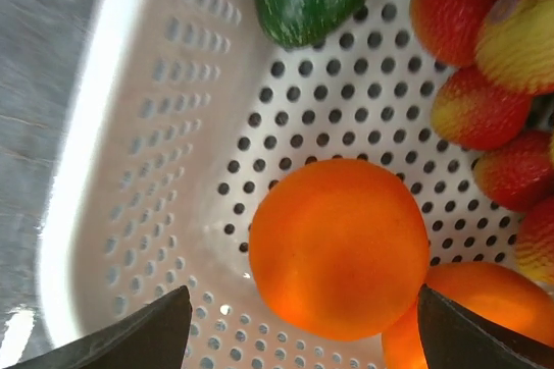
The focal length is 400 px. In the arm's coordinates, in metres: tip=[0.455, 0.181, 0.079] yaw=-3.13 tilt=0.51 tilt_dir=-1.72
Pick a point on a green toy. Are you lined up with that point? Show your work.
Green toy: at (300, 15)
Going straight down, the gripper lands at: (303, 298)
Error right in the picture: about 0.001 m
Error up in the picture: about 0.096 m
Picture right, in the arm's axes = (cos(yaw), sin(yaw)) = (cos(-3.13), sin(-3.13)) = (-1.000, -0.012)
Picture up, in the arm's axes = (-sin(yaw), cos(yaw)) = (0.012, -1.000)
Move = error right * picture right + error up * picture up = 0.001 * (-1.000, -0.012) + 0.096 * (0.012, -1.000) = (0.000, -0.096) m
Goal = tip + move = (0.455, 0.181) + (0.000, -0.096) = (0.455, 0.085) m
Distance to move = sqrt(0.000^2 + (-0.096)^2) = 0.096 m
Lined up (within 0.02 m)? 0.096 >= 0.02, so no
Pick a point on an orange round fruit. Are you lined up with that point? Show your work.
Orange round fruit: at (339, 247)
Going straight down, the gripper lands at: (303, 298)
Error right in the picture: about 0.012 m
Error up in the picture: about 0.021 m
Picture right, in the arm's axes = (cos(yaw), sin(yaw)) = (cos(-3.13), sin(-3.13)) = (-1.000, -0.012)
Picture up, in the arm's axes = (-sin(yaw), cos(yaw)) = (0.012, -1.000)
Move = error right * picture right + error up * picture up = 0.012 * (-1.000, -0.012) + 0.021 * (0.012, -1.000) = (-0.012, -0.021) m
Goal = tip + move = (0.455, 0.181) + (-0.012, -0.021) = (0.443, 0.160) m
Distance to move = sqrt((-0.012)^2 + (-0.021)^2) = 0.024 m
Lined up (within 0.02 m)? 0.024 >= 0.02, so no
